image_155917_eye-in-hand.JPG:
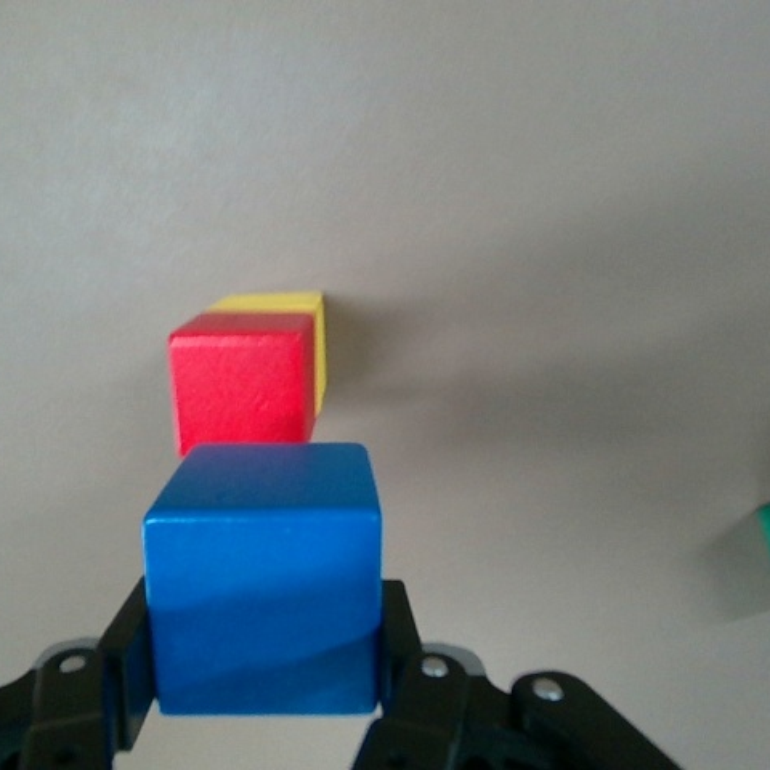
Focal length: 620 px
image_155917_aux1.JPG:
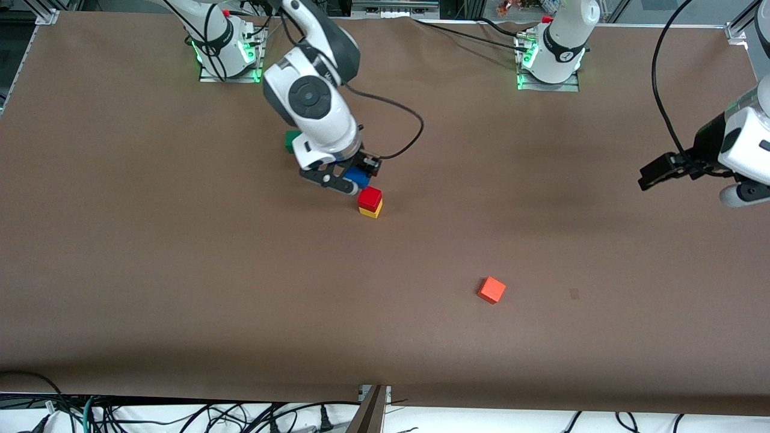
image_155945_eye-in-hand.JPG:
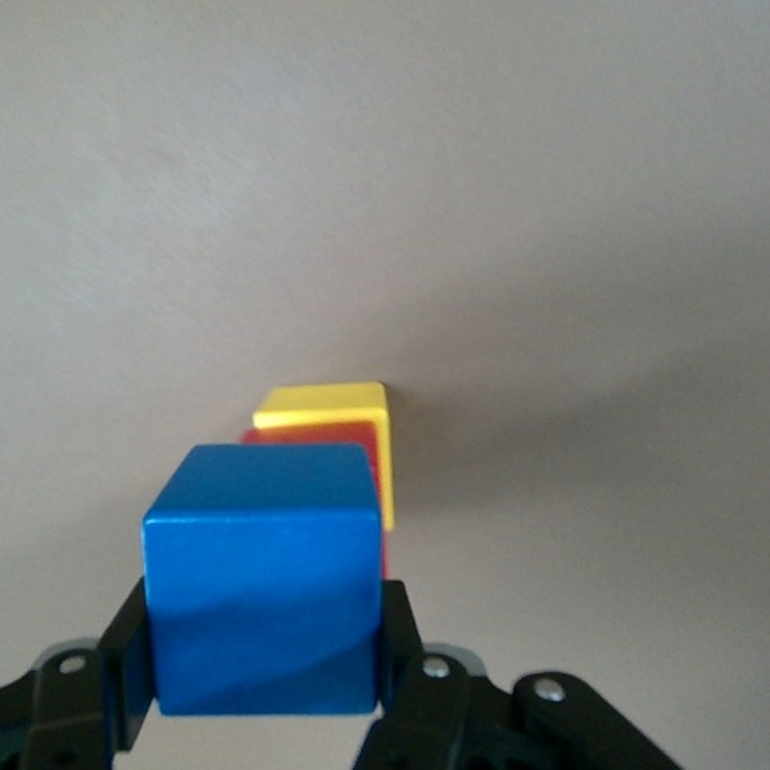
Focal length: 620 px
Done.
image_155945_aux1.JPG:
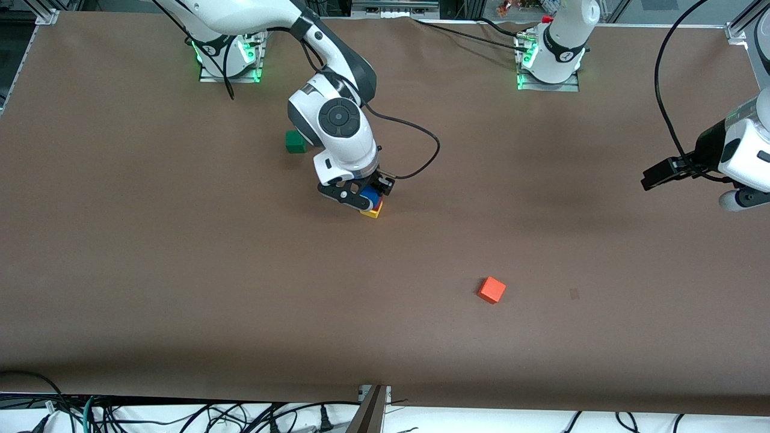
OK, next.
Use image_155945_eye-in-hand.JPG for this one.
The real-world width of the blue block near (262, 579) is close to 5.0 cm.
